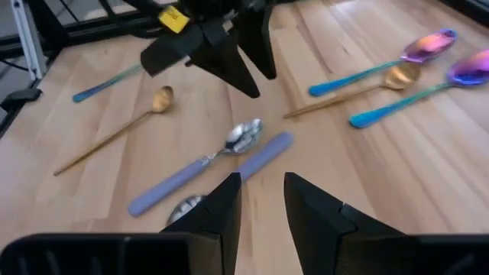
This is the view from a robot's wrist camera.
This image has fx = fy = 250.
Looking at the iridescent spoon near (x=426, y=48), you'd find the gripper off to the left in this shot.
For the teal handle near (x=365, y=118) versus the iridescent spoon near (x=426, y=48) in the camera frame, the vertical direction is down.
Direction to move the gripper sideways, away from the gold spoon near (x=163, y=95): right.
